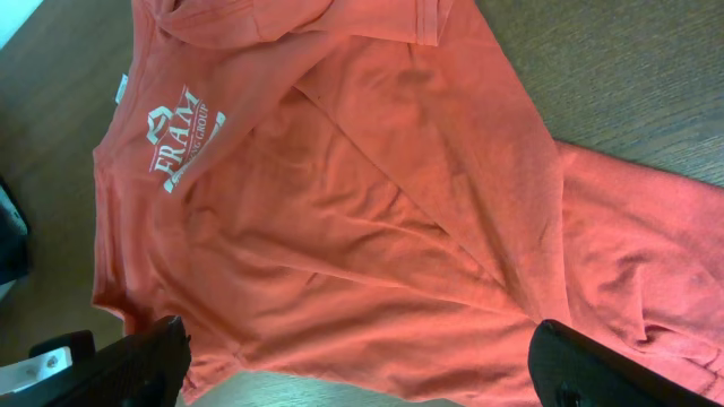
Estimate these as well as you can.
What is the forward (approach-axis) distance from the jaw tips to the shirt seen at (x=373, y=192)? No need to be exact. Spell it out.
twenty-two centimetres
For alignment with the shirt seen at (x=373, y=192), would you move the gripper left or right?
right
